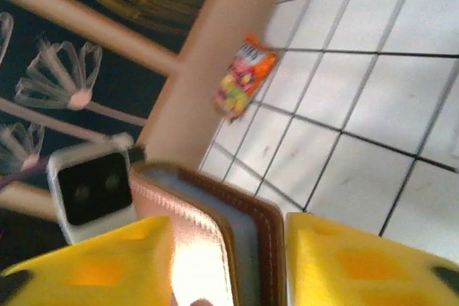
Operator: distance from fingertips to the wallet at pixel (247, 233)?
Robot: Approx. 0.007 metres
